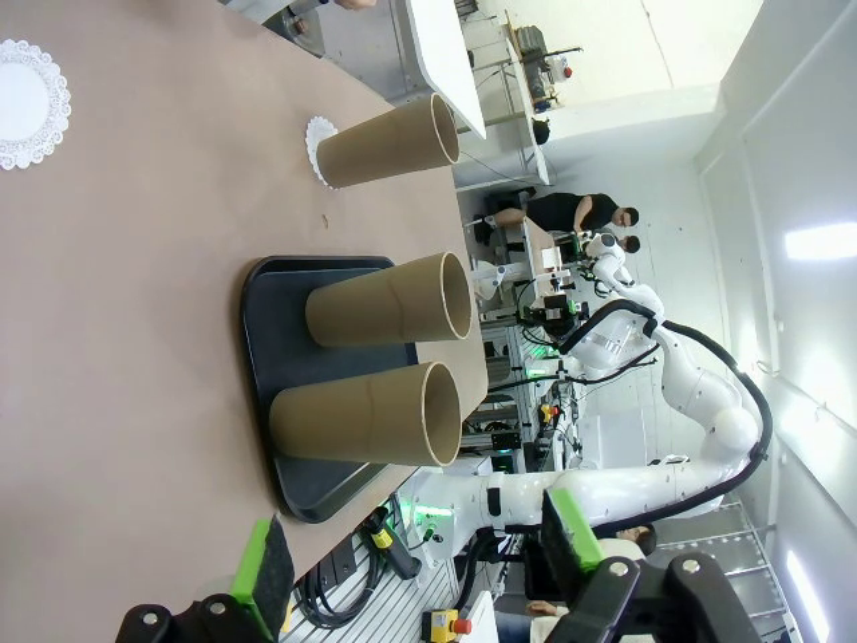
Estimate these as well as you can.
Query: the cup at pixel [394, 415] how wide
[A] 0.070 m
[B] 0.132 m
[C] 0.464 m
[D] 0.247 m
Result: A
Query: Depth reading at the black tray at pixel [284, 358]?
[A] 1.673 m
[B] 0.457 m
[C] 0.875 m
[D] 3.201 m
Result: B
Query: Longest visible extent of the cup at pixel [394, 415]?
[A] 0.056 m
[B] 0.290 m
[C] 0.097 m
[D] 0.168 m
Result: D
